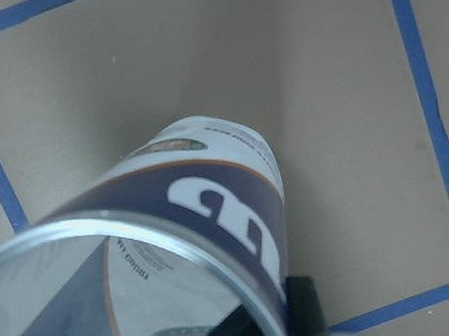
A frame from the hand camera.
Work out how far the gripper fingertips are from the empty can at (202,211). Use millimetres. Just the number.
36
